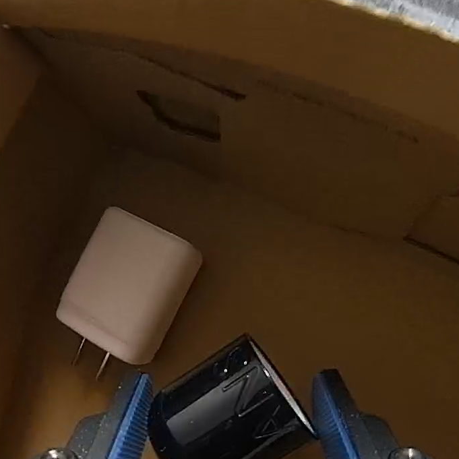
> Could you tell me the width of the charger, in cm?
4.3
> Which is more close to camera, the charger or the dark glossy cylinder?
dark glossy cylinder
